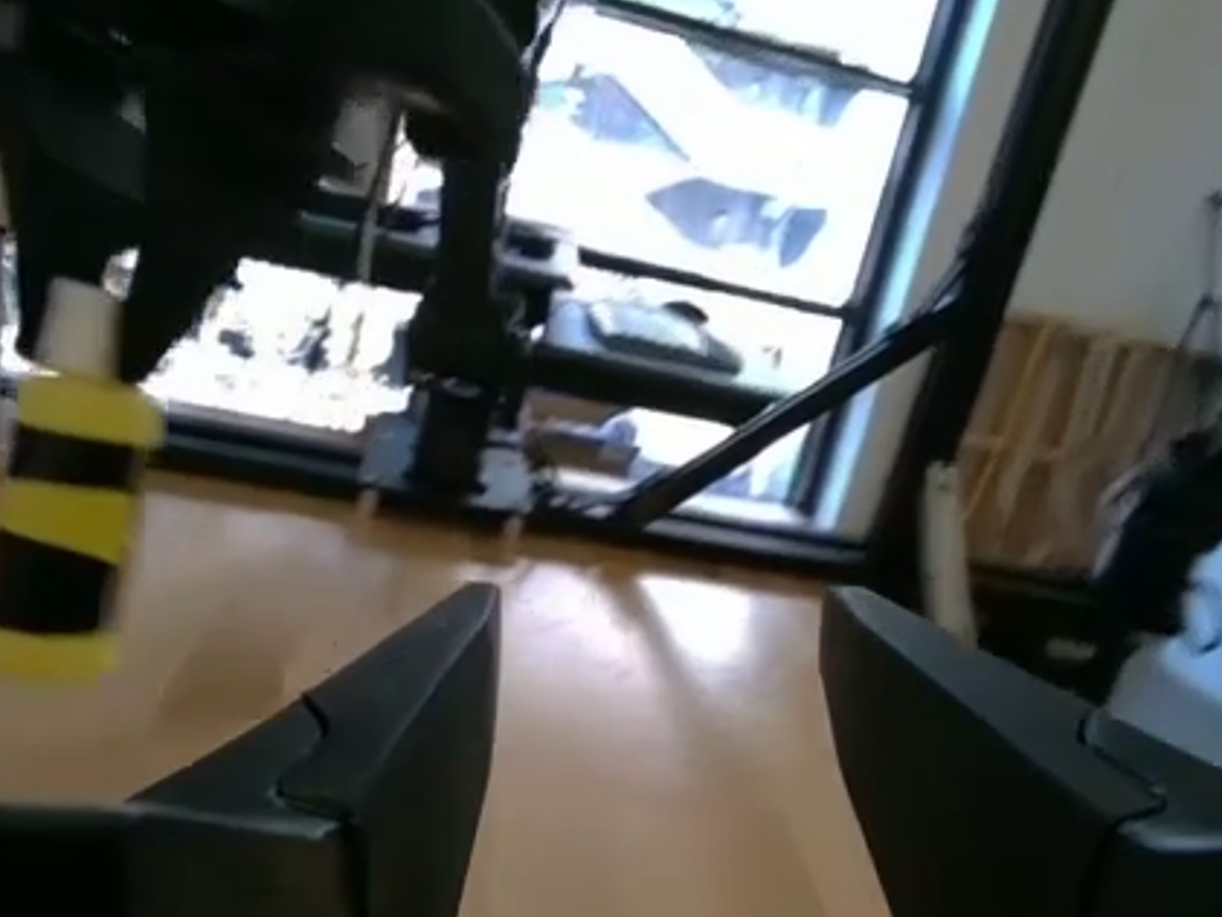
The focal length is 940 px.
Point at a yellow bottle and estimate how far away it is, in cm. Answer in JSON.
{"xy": [88, 422], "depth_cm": 22.5}
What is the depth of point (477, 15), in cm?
20.4
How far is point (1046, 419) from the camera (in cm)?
353.5
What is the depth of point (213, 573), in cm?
53.2
